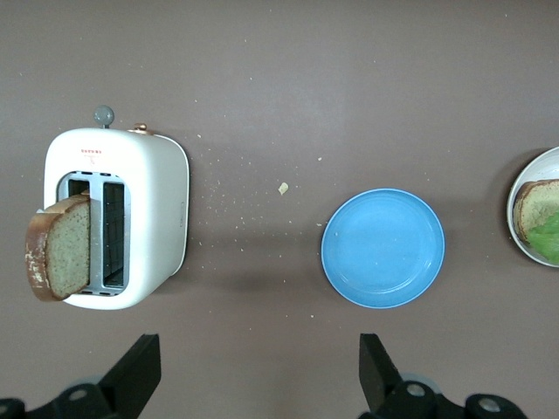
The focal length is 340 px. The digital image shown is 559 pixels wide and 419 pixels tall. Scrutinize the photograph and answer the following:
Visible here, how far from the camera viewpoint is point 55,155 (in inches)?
15.27

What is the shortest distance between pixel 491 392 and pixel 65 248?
2.335ft

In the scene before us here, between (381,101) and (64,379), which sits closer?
(381,101)

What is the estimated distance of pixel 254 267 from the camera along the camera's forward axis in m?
0.573

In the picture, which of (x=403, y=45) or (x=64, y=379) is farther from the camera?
(x=64, y=379)

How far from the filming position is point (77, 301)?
407mm

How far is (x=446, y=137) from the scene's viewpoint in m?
0.538

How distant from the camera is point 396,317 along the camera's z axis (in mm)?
583

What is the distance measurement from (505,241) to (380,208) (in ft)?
0.726

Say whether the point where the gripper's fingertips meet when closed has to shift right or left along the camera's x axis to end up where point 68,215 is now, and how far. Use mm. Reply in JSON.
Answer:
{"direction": "left", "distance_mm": 220}

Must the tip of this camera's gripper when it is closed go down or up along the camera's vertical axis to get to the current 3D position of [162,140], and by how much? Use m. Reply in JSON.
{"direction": "up", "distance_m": 0.168}

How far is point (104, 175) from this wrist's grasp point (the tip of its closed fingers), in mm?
325

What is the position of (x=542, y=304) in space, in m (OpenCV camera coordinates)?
(0.448, 0.156, 0.577)

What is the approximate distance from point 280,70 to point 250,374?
0.521 metres

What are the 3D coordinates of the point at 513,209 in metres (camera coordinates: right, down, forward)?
(0.372, -0.006, 0.541)

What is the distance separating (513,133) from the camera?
53.5 centimetres

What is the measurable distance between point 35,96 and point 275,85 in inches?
15.09

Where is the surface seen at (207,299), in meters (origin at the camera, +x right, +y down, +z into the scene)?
(-0.129, 0.149, 0.582)

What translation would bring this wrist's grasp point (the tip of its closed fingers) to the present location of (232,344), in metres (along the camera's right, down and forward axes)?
(-0.077, 0.168, 0.429)

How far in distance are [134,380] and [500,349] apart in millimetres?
663

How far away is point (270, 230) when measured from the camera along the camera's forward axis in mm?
563

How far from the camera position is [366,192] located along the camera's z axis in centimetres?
52.5

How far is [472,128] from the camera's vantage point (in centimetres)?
53.5

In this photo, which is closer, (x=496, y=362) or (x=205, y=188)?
(x=205, y=188)

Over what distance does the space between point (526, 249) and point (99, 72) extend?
740 millimetres
